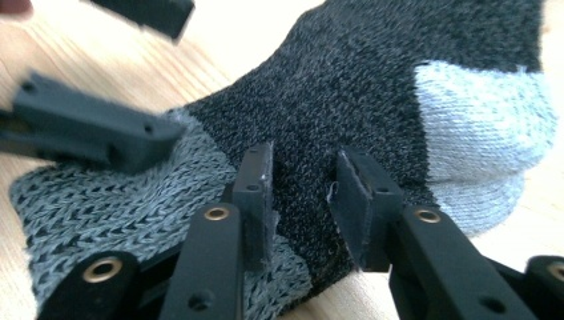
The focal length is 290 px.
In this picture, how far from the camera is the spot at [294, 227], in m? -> Around 0.100 metres
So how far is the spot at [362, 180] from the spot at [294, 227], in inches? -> Around 1.4 inches
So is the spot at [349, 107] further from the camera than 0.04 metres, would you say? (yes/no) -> Yes
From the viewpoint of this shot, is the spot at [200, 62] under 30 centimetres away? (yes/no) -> Yes
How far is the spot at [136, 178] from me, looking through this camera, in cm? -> Around 10.3 centimetres
